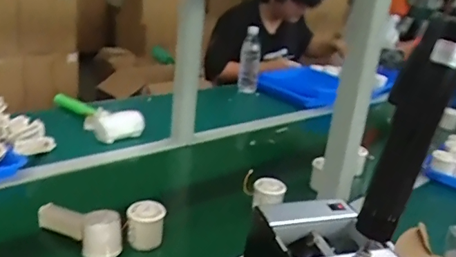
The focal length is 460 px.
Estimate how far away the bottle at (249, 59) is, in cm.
169.6
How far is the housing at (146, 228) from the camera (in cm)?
73.6
